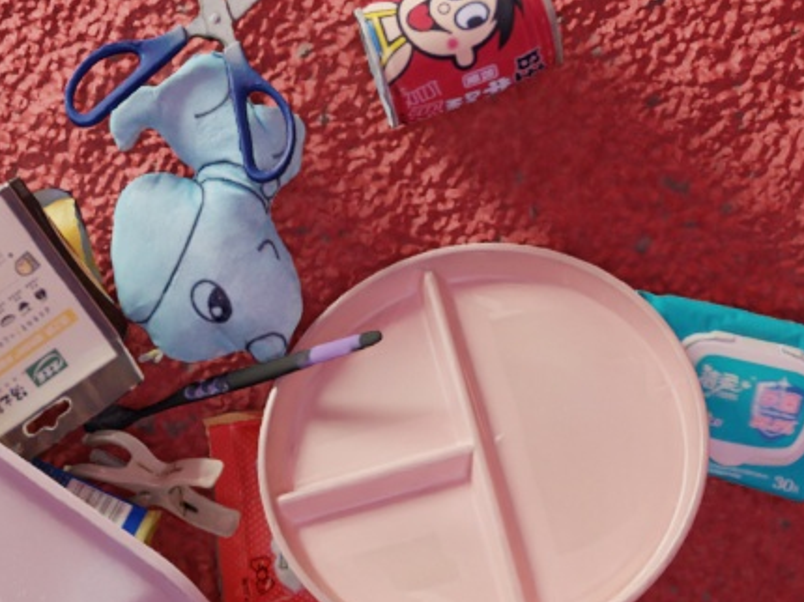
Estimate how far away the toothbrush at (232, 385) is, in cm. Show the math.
Edges: (85, 428), (382, 336)
True size parallel to the image plane ≈ 16.9 cm
Apparent size = √((382 - 85)² + (428 - 336)²) = 311 px
Focal length ≈ 1720 px
Depth = focal length × true size / apparent size = 1720 × 16.9 / 311 = 93.5 cm
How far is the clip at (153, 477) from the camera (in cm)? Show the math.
Edges: (83, 446), (236, 511)
True size parallel to the image plane ≈ 9.2 cm
Apparent size = √((236 - 83)² + (511 - 446)²) = 166 px
Depth = focal length × true size / apparent size = 1720 × 9.2 / 166 = 95.3 cm
